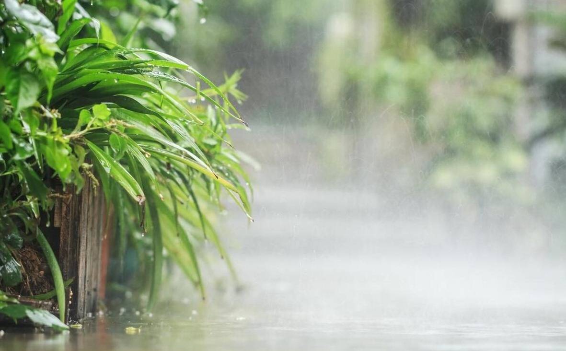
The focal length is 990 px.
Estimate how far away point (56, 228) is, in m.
2.002
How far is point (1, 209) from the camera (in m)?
1.858
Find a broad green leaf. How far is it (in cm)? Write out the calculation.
Location: (118, 173)
Edge pixels: (86, 140), (144, 201)
Size in the image = √((144 − 86)² + (201 − 140)²) = 84 px
Actual size ≈ 15.4 cm
Depth = focal length × actual size / size in the image = 990 × 15.4 / 84 = 181.5 cm
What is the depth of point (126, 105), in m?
1.909
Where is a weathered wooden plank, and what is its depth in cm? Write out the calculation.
Location: (82, 247)
Edge pixels: (80, 319), (87, 178)
Size in the image = √((87 − 80)² + (319 − 178)²) = 141 px
Actual size ≈ 29.2 cm
Depth = focal length × actual size / size in the image = 990 × 29.2 / 141 = 205.0 cm
